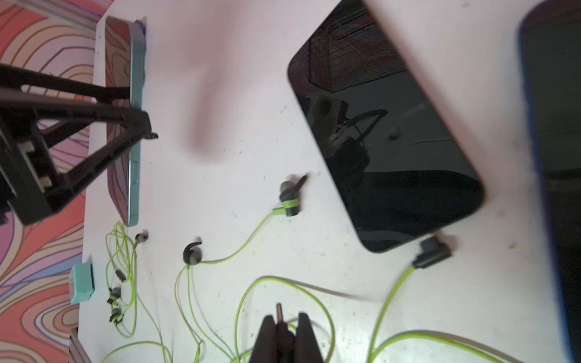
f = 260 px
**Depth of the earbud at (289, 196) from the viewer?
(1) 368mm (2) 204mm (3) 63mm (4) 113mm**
(2) 204mm

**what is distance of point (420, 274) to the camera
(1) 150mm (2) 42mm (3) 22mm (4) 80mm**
(1) 150mm

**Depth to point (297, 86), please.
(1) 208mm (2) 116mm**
(1) 208mm

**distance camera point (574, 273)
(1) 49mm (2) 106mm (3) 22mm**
(2) 106mm

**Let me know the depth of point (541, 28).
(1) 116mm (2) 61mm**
(1) 116mm

